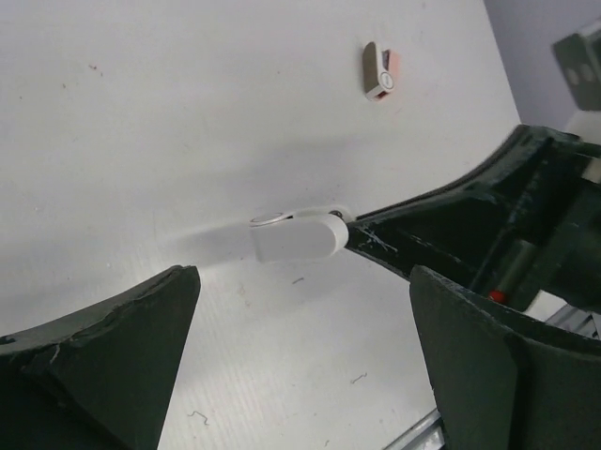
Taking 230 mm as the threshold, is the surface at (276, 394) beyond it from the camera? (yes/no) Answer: Yes.
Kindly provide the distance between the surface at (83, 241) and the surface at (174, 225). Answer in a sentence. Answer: I get 67 mm.
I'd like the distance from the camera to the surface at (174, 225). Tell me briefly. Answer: Close to 303 mm.
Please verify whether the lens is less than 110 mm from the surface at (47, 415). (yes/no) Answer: Yes.
